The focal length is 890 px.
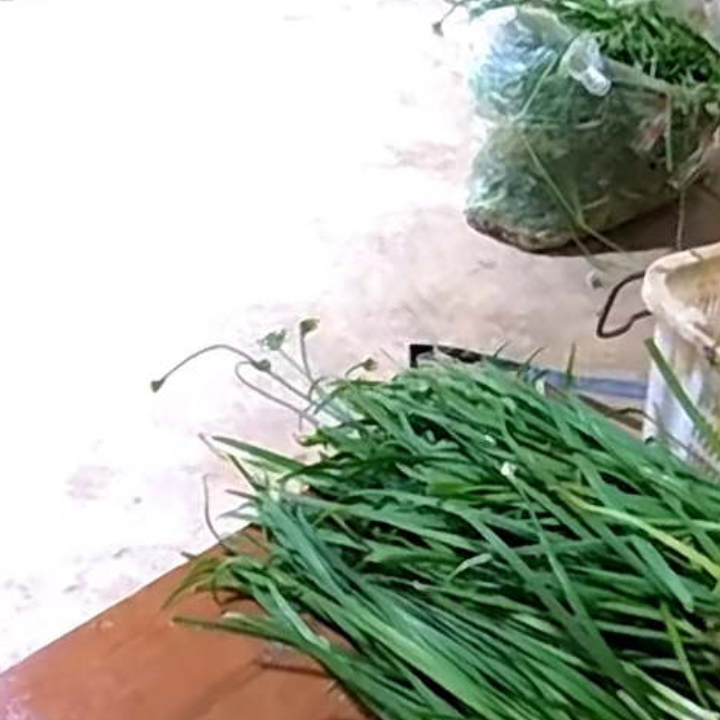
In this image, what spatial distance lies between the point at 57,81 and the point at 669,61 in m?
1.69

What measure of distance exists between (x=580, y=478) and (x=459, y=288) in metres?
1.04

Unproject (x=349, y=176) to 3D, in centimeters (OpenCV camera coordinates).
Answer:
(-2.0, -41.2, 201.1)

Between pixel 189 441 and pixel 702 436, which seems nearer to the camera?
pixel 702 436

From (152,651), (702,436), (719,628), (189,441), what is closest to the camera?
(719,628)

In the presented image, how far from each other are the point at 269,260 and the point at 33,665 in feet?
3.84

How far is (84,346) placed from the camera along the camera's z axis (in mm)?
1527

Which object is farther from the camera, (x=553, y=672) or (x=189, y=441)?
(x=189, y=441)

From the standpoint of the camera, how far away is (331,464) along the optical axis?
742 millimetres

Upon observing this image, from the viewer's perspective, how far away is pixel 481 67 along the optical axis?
1699 millimetres

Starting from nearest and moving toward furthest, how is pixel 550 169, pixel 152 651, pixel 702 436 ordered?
1. pixel 152 651
2. pixel 702 436
3. pixel 550 169

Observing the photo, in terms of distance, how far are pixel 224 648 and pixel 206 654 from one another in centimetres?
1.3

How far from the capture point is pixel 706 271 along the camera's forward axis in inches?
39.95

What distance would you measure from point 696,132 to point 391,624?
1.29 m

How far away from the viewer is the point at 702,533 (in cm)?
56.7

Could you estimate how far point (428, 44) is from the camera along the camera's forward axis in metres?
2.75

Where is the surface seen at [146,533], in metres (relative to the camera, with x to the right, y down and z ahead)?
(-0.285, 0.233, 1.207)

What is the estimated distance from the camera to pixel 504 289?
1625mm

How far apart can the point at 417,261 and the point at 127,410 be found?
0.65 metres

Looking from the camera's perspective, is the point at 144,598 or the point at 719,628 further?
the point at 144,598

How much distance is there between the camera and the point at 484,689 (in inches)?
21.82

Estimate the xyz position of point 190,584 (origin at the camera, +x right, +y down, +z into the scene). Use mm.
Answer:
(-125, 168, 670)

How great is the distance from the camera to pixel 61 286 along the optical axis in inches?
65.38
